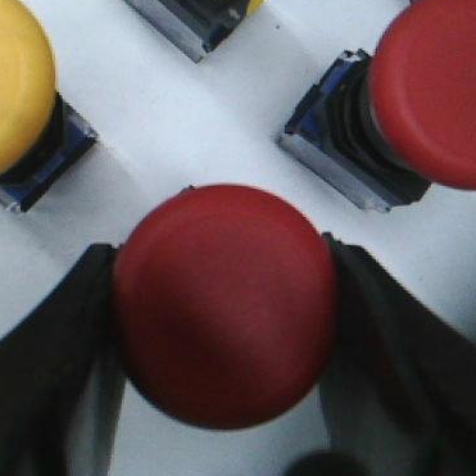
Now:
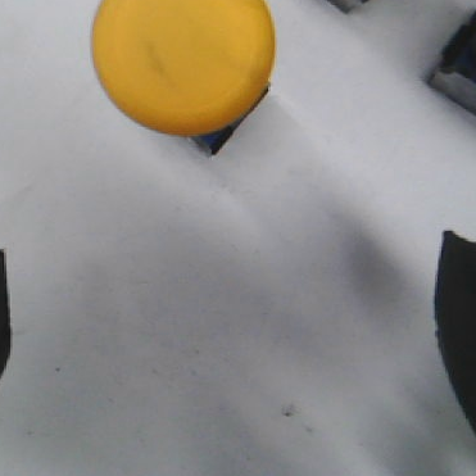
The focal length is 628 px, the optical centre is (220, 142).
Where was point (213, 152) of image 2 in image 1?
[23, 209]
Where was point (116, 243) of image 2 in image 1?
out of view
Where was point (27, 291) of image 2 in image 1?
out of view
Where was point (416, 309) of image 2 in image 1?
hidden
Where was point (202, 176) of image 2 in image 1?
[18, 234]
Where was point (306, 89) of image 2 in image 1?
[146, 141]
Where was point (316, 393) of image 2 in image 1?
out of view
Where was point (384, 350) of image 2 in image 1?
[213, 445]
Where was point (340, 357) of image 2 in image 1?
[162, 452]
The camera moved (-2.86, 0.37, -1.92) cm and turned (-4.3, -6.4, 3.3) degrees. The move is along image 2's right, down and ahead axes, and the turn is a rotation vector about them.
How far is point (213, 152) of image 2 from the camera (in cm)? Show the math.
In image 1: (23, 209)
Lens distortion: small
Without the rotation = (23, 209) rotated by (4.3, 6.4, -3.3) degrees = (101, 169)
Disparity in x = 101 - 213 = -112 px
Pixels from centre = 101 - 220 = -119 px
Depth = (focal length · move right - pixels from centre · move ahead) / disparity = (628 · (-2.86) - (-119) · (-1.92)) / (-112) = (-1796.08 - 228.48) / (-112) = -2024.56 / (-112) = 18.1 cm
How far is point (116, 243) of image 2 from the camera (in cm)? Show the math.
In image 1: out of view, so can't triangulate
Estimated depth ≈ 19.6 cm
